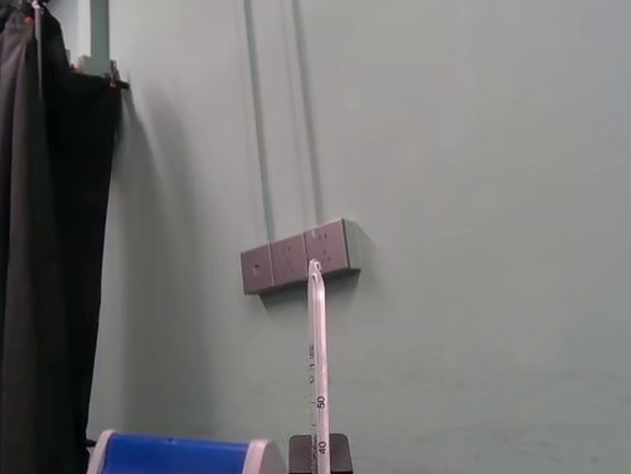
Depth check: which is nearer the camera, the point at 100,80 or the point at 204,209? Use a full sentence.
Of the point at 100,80 and the point at 204,209, the camera is closer to the point at 204,209.

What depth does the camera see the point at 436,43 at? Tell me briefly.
The camera depth at the point at 436,43 is 80.9 cm.

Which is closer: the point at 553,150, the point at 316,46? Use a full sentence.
For the point at 553,150 versus the point at 316,46, closer to the camera is the point at 553,150.

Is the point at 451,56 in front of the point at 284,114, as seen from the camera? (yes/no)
yes

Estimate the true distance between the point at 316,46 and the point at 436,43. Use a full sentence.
The distance of the point at 316,46 from the point at 436,43 is about 26.0 cm.

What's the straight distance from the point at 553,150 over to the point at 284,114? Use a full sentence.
The 3D distance between the point at 553,150 and the point at 284,114 comes to 52.3 cm.

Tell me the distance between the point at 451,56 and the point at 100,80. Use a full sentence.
The straight-line distance between the point at 451,56 and the point at 100,80 is 105.2 cm.

